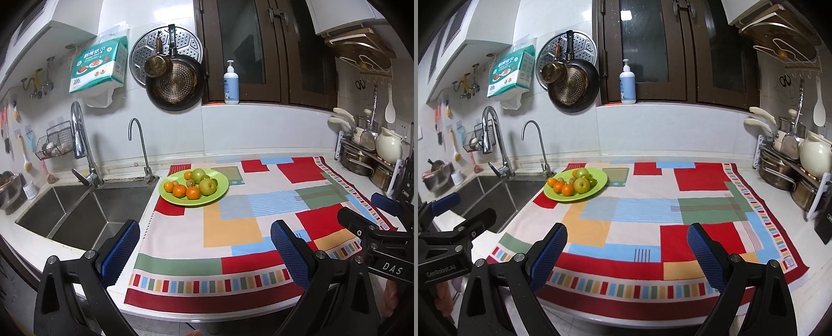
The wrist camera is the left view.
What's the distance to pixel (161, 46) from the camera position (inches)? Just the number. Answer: 17.3
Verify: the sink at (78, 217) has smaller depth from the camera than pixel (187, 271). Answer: No.
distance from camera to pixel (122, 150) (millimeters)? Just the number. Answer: 645
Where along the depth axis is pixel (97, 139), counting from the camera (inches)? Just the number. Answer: 24.1
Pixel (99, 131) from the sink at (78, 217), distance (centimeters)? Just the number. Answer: 39.1
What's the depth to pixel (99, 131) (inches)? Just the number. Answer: 23.5
